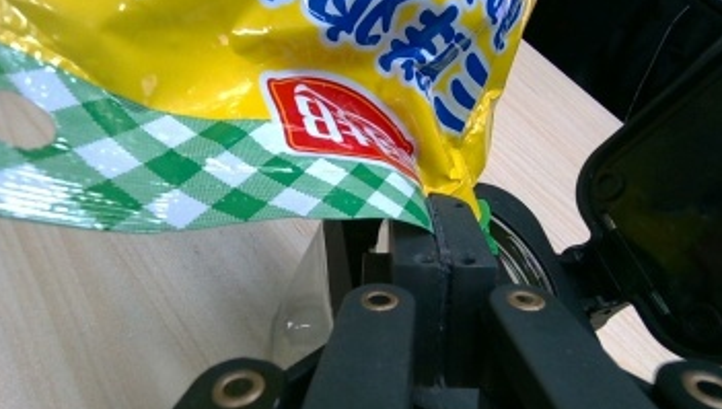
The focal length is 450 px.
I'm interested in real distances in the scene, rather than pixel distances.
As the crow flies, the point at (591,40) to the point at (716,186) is 177 cm.
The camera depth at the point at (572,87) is 51 cm.
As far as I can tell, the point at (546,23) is 176 cm from the camera.
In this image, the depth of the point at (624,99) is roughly 166 cm.
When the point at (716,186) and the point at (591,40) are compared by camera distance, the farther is the point at (591,40).
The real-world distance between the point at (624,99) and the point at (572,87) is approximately 141 cm.
